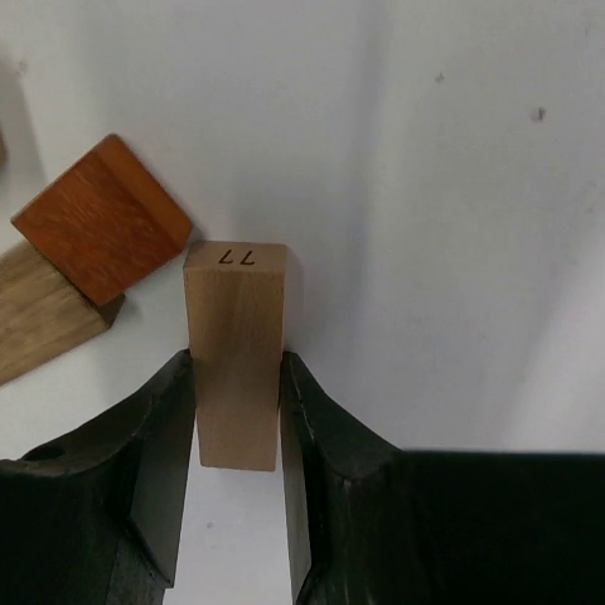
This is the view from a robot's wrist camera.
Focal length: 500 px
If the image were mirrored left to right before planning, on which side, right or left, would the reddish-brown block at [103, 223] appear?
right

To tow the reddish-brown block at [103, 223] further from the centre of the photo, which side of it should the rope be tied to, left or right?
left

